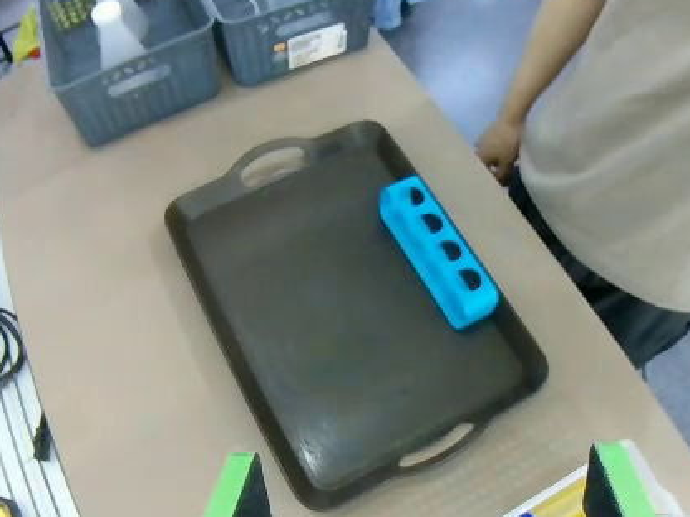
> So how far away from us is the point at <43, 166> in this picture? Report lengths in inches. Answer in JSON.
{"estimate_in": 29.7}
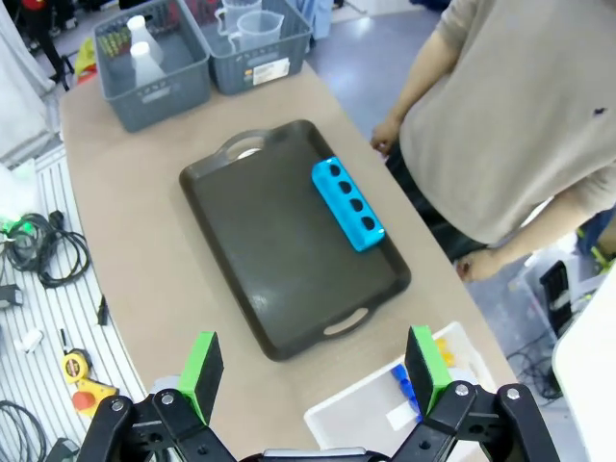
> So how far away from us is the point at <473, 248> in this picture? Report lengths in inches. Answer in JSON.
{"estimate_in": 30.4}
